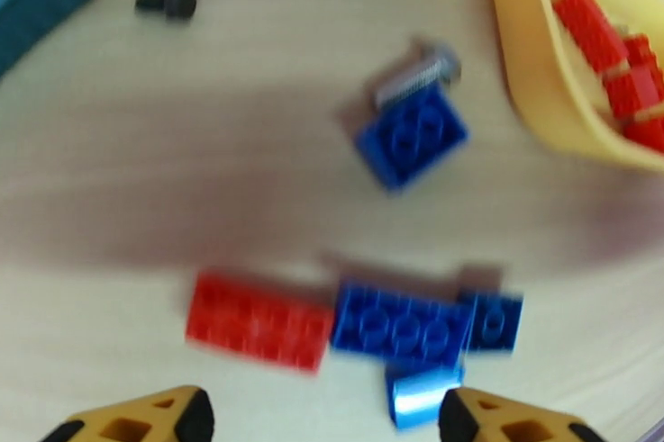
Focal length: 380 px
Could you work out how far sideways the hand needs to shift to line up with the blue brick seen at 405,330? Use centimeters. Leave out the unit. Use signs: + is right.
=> 3.7
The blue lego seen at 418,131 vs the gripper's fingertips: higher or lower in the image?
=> higher
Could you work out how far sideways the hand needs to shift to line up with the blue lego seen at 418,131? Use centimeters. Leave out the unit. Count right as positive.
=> 4.3
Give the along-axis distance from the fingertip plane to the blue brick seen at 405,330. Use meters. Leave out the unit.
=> 0.070
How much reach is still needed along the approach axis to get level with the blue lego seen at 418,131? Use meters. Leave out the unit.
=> 0.112
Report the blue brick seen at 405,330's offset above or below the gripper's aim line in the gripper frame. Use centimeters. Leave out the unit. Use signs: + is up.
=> -3.9
